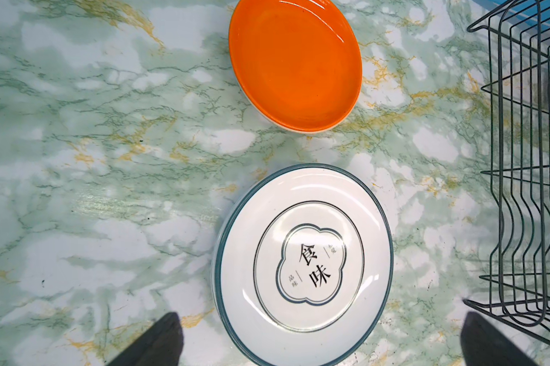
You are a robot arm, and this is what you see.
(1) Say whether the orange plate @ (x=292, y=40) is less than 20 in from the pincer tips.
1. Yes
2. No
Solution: 1.
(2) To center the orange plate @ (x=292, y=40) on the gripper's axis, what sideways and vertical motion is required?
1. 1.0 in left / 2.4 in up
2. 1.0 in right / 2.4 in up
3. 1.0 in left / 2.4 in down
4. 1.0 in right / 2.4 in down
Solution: 1.
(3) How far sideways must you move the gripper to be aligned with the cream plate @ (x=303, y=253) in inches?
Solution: 0.5 in left.
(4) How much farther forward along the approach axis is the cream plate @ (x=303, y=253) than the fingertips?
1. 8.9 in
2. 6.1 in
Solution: 2.
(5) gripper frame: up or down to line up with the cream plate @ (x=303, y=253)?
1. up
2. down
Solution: 2.
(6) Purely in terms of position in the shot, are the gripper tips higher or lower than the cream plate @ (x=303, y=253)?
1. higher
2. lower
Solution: 2.
